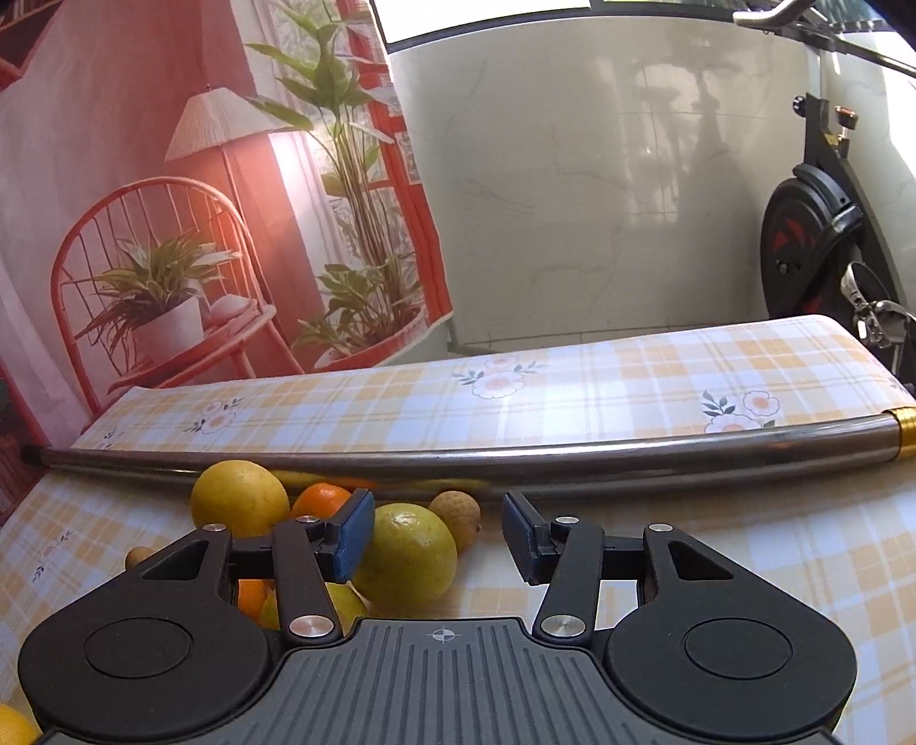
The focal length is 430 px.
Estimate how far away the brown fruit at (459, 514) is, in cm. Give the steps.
Physical size ≈ 2.6 cm
Opposite edges: (444, 492), (475, 538)
Apparent size = √((475 - 444)² + (538 - 492)²) = 55 px
Depth = focal length × physical size / apparent size = 430 × 2.6 / 55 = 20.3 cm
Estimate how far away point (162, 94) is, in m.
0.49
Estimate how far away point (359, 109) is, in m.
0.81
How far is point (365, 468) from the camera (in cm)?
22.3
